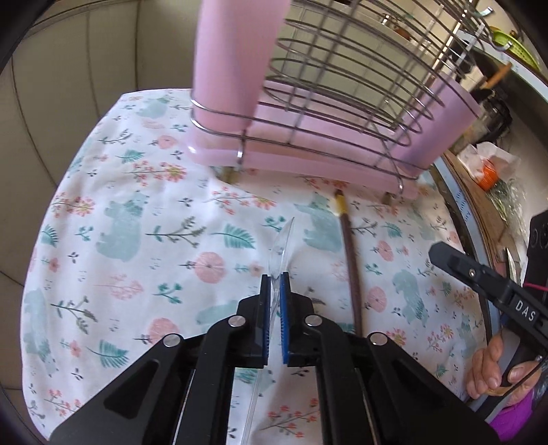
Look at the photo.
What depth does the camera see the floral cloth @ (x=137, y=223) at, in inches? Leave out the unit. 5.4
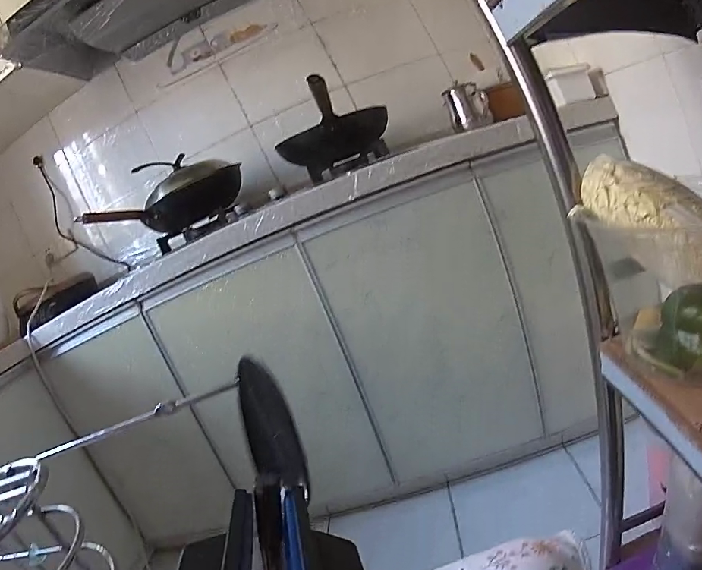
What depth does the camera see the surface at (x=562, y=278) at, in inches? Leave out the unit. 37.3
